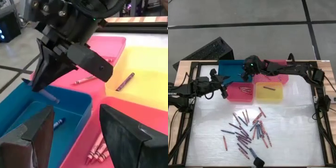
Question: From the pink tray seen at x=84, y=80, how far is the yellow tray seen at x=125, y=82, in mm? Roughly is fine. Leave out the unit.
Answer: 113

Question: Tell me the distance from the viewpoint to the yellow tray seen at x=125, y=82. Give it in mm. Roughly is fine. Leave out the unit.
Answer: 418

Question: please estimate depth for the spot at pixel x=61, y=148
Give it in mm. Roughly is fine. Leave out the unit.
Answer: 298

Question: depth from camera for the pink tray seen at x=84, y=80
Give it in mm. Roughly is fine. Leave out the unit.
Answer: 448

